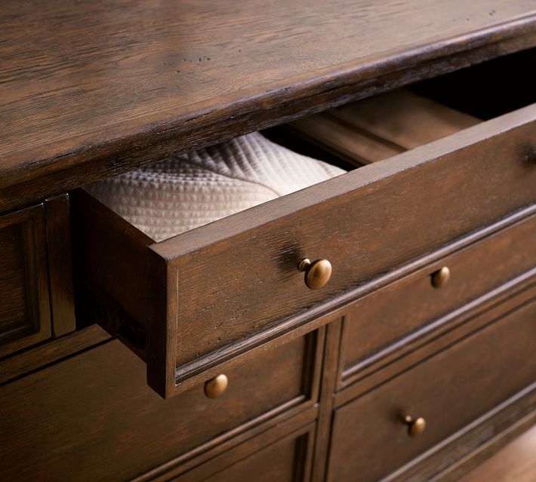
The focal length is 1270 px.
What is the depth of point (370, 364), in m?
1.756
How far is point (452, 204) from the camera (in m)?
1.517
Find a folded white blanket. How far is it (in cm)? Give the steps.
Pixel: (208, 184)
Edge pixels: (106, 204), (342, 170)
Span in the image = √((342 - 106)² + (204 - 170)²) = 238 px
True span ≈ 27.3 cm
Depth = focal length · true span / span in the image = 1270 · 27.3 / 238 = 145.7 cm
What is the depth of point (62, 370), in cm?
142.7
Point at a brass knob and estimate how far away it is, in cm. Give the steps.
Pixel: (315, 272)
Edge pixels: (300, 262), (328, 280)
Span in the image = √((328 - 300)² + (280 - 262)²) = 33 px
True span ≈ 3.6 cm
Depth = focal length · true span / span in the image = 1270 · 3.6 / 33 = 138.5 cm
